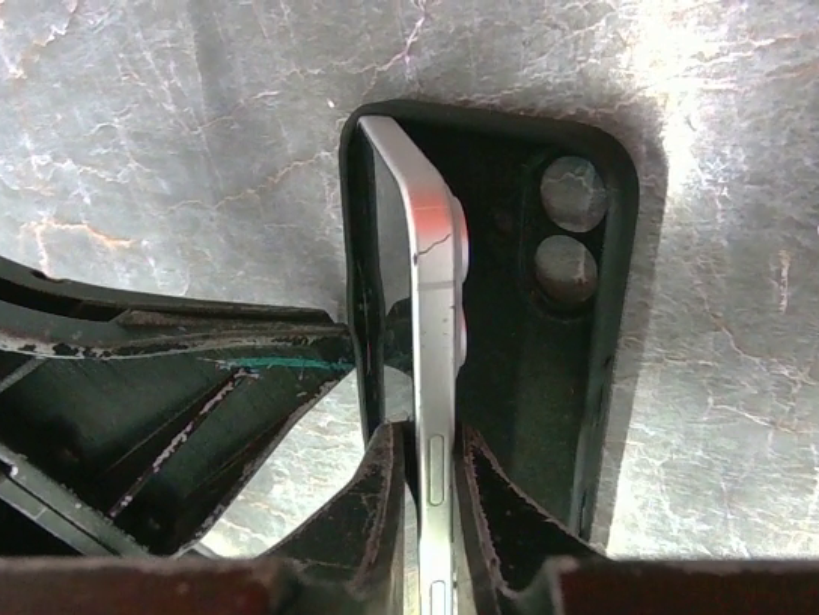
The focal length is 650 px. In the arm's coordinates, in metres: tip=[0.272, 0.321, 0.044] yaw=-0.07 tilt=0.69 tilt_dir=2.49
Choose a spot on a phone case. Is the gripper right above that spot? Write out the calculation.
Phone case: at (550, 364)
Spot straight below the gripper: (505, 375)
Error right in the picture ~ 0.012 m
Error up in the picture ~ 0.008 m
Picture right, in the arm's axes = (cos(yaw), sin(yaw)) = (cos(-0.07), sin(-0.07)) = (0.998, -0.070)
Picture up, in the arm's axes = (-sin(yaw), cos(yaw)) = (0.070, 0.998)
Move = error right * picture right + error up * picture up = 0.012 * (0.998, -0.070) + 0.008 * (0.070, 0.998) = (0.013, 0.007) m
Goal = tip + move = (0.272, 0.321) + (0.013, 0.007) = (0.285, 0.328) m
Length of the move = sqrt(0.013**2 + 0.007**2) = 0.015 m
Lined up (within 0.02 m)? 0.015 < 0.02, so yes
